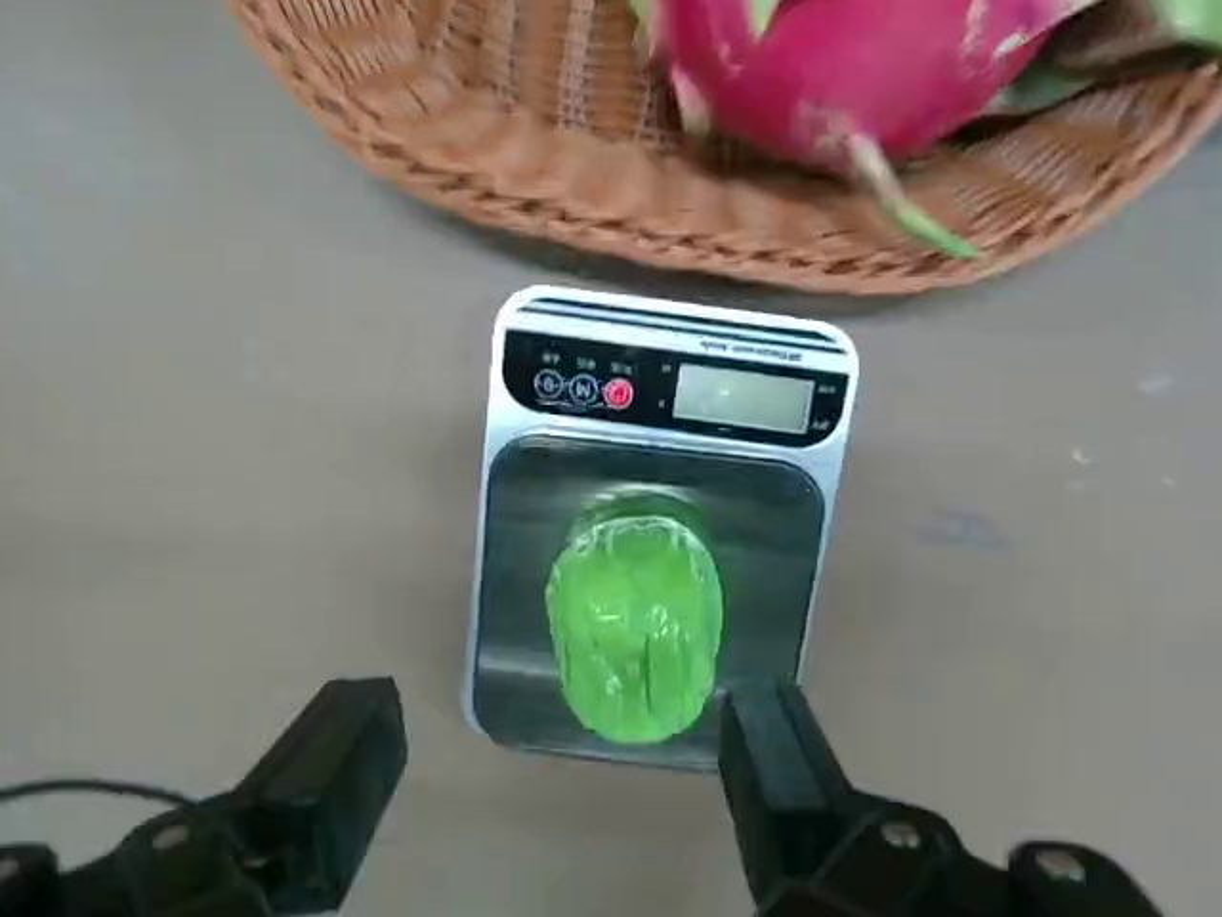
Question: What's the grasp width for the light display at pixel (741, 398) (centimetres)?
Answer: I'd estimate 2.2 cm.

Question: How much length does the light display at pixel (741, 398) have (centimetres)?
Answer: Roughly 5.4 cm.

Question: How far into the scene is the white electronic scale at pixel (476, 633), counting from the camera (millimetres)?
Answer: Maybe 321 mm.

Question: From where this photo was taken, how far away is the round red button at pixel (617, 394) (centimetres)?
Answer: The camera is 30.1 cm from the round red button at pixel (617, 394).

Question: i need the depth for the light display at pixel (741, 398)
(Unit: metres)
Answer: The light display at pixel (741, 398) sits about 0.299 m away.

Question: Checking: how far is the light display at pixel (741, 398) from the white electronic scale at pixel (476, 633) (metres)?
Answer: approx 0.151 m

